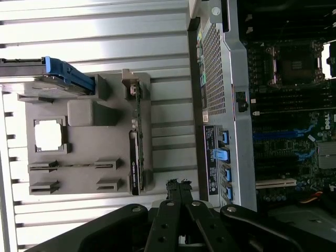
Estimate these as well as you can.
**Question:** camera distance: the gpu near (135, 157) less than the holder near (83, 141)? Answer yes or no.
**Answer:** Yes

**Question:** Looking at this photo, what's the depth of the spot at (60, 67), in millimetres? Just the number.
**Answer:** 212

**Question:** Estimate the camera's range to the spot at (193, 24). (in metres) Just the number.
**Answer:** 0.325

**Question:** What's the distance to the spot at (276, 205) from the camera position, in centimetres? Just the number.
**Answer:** 34.6

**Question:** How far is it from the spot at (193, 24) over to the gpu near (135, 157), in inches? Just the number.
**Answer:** 8.9

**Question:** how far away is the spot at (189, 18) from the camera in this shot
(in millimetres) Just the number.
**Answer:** 321

